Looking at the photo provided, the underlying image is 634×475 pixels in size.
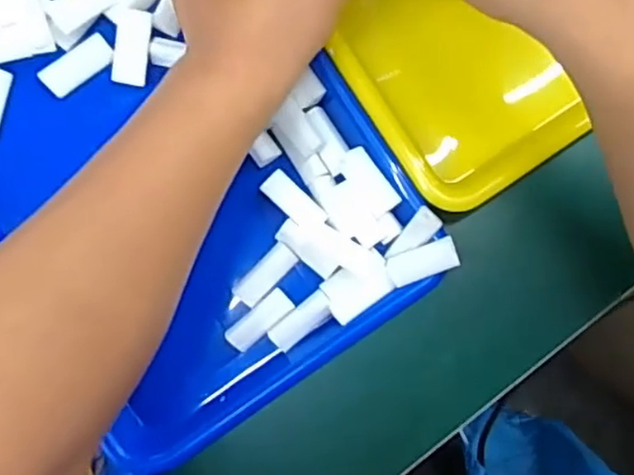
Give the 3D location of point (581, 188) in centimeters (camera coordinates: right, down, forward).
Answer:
(19.9, -3.7, 45.8)

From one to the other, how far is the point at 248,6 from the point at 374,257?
17.1 cm

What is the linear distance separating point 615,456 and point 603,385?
0.446 feet

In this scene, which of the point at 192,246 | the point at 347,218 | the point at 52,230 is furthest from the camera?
the point at 347,218

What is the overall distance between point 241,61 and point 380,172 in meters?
0.126

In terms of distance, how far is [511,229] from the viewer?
476 millimetres

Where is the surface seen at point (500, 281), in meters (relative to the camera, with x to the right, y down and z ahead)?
(0.143, 0.034, 0.479)

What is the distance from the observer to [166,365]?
17.84 inches

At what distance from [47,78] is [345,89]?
18.6 centimetres

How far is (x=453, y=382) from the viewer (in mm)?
485

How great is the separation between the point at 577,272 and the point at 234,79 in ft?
0.935

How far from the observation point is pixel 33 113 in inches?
17.89

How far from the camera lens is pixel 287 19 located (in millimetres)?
359

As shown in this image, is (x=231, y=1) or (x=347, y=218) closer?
(x=231, y=1)

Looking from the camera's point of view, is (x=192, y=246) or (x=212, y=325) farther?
(x=212, y=325)

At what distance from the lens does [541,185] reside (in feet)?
1.526

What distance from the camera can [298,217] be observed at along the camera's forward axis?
1.425 ft

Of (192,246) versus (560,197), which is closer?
(192,246)

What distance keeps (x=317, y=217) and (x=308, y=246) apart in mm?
20

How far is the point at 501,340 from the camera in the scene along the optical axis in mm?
474

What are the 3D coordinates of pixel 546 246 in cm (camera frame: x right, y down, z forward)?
(17.5, 0.7, 46.8)

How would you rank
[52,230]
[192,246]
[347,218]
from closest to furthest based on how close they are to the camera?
1. [52,230]
2. [192,246]
3. [347,218]

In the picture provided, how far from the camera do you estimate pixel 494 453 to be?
58.3 centimetres
